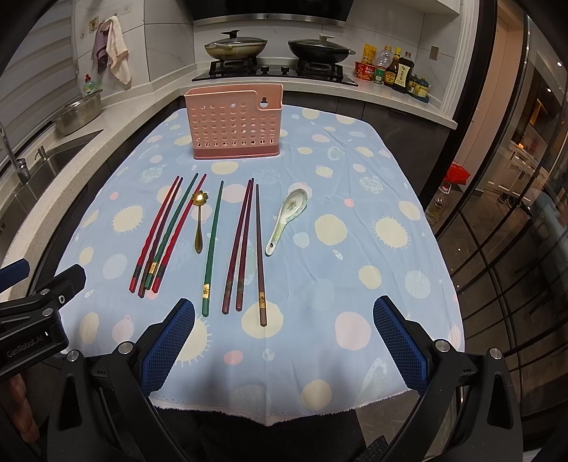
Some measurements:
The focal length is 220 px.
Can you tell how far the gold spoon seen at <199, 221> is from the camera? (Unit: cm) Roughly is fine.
32 centimeters
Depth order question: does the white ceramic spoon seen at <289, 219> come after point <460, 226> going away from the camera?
no
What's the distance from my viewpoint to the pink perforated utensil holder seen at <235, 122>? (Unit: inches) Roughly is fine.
15 inches
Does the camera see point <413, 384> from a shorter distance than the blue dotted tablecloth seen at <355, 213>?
yes
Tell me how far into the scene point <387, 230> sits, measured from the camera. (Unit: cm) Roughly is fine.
33 centimeters
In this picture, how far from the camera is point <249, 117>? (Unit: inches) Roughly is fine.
15 inches
